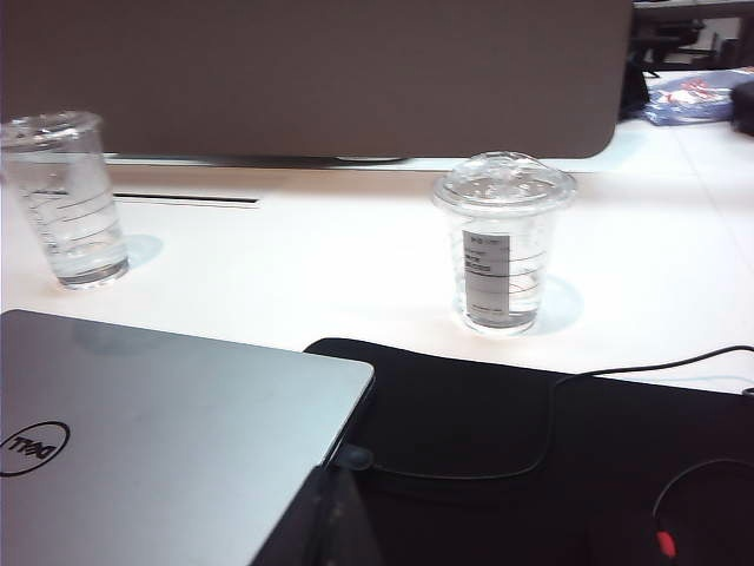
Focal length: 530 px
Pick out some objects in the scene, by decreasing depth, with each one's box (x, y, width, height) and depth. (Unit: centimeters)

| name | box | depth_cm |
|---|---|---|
| blue plastic bag | [640, 67, 114, 58] | 86.2 |
| computer monitor | [2, 0, 629, 157] | 68.6 |
| clear plastic cup | [1, 112, 127, 177] | 44.6 |
| clear plastic cup | [434, 152, 142, 183] | 33.0 |
| silver Dell laptop | [0, 311, 372, 255] | 28.7 |
| black desk mat | [306, 338, 448, 228] | 28.5 |

